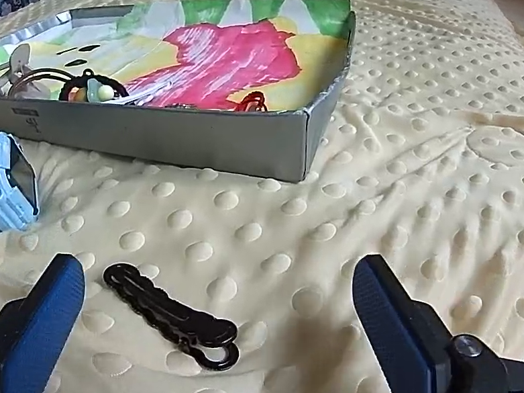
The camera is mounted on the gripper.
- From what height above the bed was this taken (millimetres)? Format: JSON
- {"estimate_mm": 113}
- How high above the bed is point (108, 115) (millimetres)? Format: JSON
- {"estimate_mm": 26}
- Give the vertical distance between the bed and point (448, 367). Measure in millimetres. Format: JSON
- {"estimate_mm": 40}
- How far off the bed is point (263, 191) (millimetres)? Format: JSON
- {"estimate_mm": 0}
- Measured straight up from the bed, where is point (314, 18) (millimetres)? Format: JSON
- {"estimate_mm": 15}
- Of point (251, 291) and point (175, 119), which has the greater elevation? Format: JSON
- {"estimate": "point (175, 119)"}
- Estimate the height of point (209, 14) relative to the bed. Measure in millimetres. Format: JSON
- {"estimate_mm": 16}
